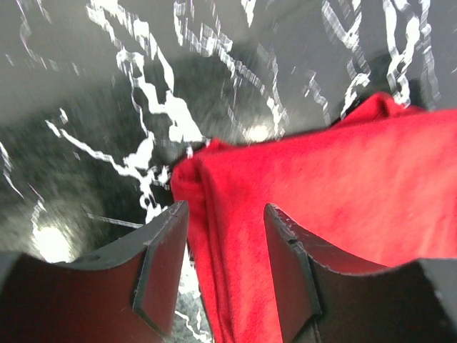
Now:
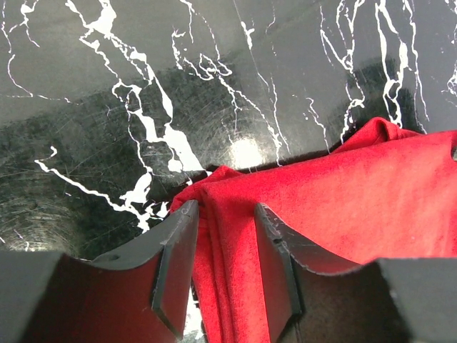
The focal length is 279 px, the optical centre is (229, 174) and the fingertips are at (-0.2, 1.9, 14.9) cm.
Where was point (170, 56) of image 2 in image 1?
[172, 25]
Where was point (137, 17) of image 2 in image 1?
out of view
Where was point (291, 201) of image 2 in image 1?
[285, 174]
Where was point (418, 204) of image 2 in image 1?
[419, 182]
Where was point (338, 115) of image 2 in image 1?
[339, 89]
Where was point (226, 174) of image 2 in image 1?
[222, 147]
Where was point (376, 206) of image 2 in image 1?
[373, 181]
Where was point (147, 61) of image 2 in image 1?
[149, 30]
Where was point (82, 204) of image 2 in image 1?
[90, 165]
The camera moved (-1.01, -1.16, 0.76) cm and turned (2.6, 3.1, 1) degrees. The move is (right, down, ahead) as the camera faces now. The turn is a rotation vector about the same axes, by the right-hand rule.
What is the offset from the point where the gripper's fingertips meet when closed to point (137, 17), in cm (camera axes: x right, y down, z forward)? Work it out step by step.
In image 1: out of view, so can't triangulate
Estimated depth ≈ 14.1 cm
Right of the camera = (x - centre x) × depth / focal length = (137 - 229) × 14.1 / 279 = -4.6 cm
Down from the camera = (y - centre y) × depth / focal length = (17 - 174) × 14.1 / 279 = -7.9 cm
Offset = (right, down, depth) - fingertips = (-4.6, -7.9, 14.1) - (-0.2, 1.9, 14.9) = (-4.4, -9.8, -0.8) cm
Would the fingertips close on that exact spot? no
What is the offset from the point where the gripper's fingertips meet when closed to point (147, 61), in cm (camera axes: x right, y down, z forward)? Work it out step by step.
In image 1: (149, 30)
Lens distortion: small
Without the rotation = (149, 30) rotated by (-2.6, -3.1, -1) degrees = (132, 45)
Parallax in y = 45 - 61 = -16 px
Pixels from centre = 45 - 174 = -129 px
Depth = (focal length × move down - pixels from centre × move ahead) / parallax = (279 × (-1.16) - (-129) × 0.76) / (-16) = (-323.64 - (-98.04)) / (-16) = -225.6 / (-16) = 14.1 cm
Right of the camera = (x - centre x) × depth / focal length = (147 - 229) × 14.1 / 279 = -4.1 cm
Down from the camera = (y - centre y) × depth / focal length = (61 - 174) × 14.1 / 279 = -5.7 cm
Offset = (right, down, depth) - fingertips = (-4.1, -5.7, 14.1) - (-0.2, 1.9, 14.9) = (-3.9, -7.6, -0.8) cm
Would the fingertips close on that exact spot? no
